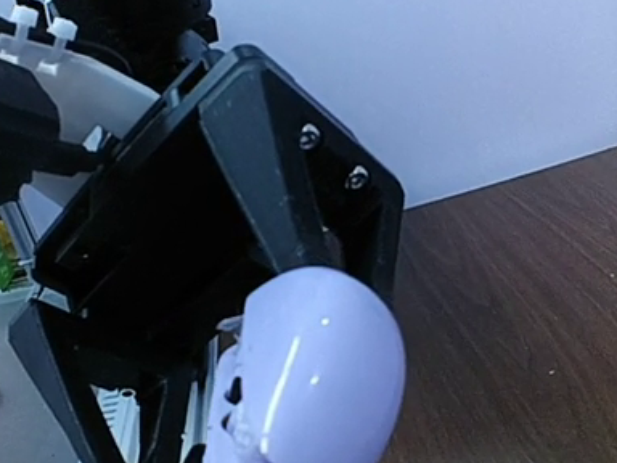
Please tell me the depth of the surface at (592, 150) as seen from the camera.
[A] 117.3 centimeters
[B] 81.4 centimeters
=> [B]
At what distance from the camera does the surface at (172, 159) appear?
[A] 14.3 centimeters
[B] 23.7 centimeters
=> [A]
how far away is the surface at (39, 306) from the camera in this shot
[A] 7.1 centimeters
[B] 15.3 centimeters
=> [B]
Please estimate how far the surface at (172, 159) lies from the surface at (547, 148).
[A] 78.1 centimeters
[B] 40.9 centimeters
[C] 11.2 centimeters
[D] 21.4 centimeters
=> [A]
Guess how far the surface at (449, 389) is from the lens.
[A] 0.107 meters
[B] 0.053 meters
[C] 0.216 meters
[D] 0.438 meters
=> [D]
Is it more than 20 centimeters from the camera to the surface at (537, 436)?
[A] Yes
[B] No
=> [A]
